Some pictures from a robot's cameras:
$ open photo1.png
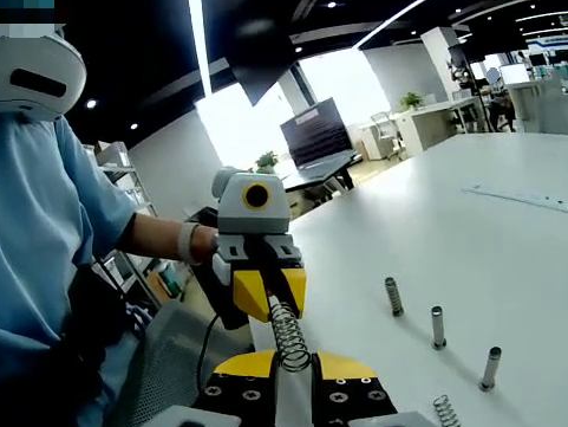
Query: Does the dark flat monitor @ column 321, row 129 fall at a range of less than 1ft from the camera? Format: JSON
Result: {"estimate": false}
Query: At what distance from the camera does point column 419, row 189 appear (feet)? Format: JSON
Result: {"estimate_ft": 2.0}
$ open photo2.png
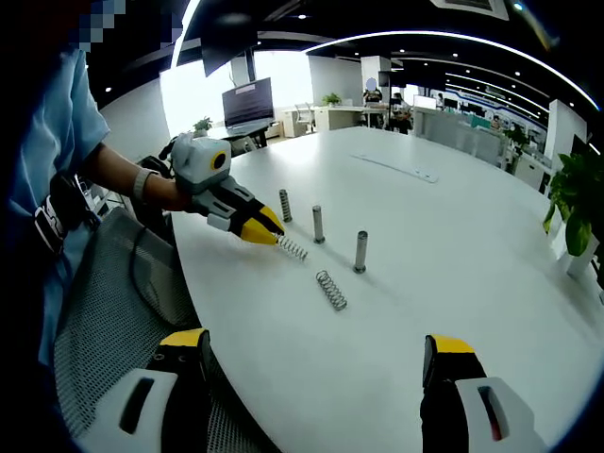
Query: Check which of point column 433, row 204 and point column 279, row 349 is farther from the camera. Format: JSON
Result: {"estimate": "point column 433, row 204"}
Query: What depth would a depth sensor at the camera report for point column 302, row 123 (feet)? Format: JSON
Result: {"estimate_ft": 12.7}
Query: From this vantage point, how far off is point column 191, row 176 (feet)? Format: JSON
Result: {"estimate_ft": 0.7}
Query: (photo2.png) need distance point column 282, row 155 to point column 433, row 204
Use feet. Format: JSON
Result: {"estimate_ft": 1.8}
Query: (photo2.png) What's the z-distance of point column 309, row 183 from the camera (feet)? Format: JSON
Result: {"estimate_ft": 1.5}
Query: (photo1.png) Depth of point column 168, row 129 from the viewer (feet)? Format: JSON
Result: {"estimate_ft": 13.3}
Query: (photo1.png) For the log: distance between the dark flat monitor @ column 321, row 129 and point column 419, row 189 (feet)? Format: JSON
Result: {"estimate_ft": 1.7}
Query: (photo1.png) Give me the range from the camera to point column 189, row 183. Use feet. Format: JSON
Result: {"estimate_ft": 13.8}
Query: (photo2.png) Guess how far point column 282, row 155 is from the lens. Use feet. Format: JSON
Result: {"estimate_ft": 2.3}
